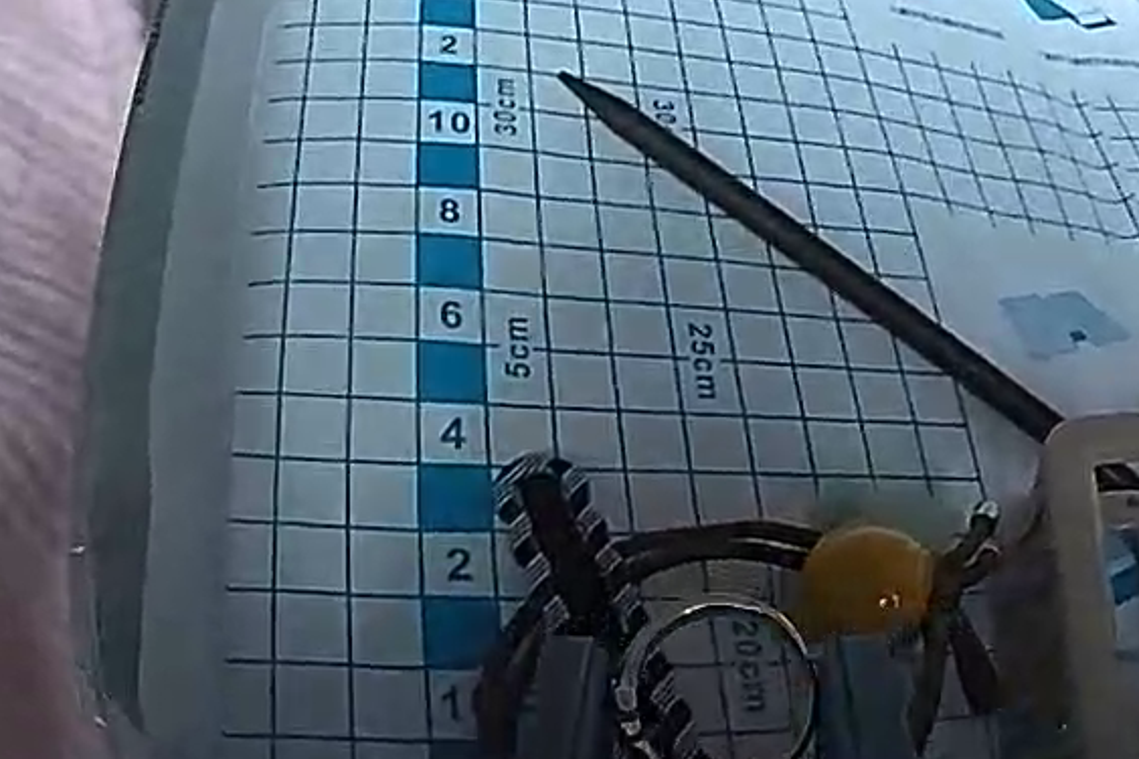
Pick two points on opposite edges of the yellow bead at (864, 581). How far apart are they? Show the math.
True span ≈ 1.7 cm
Endpoints: (798, 581), (931, 581)
Span in pixels = 931 - 798 = 133 px
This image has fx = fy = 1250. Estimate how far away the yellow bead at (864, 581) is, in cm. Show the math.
Depth = focal length · true span / span in pixels = 1250 · 1.7 / 133 = 16.0 cm
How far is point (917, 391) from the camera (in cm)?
19.8
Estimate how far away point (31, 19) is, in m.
0.175
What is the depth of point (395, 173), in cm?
19.0
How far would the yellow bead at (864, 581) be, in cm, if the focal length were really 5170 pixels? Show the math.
Depth = focal length · true span / span in pixels = 5170 · 1.7 / 133 = 66.1 cm
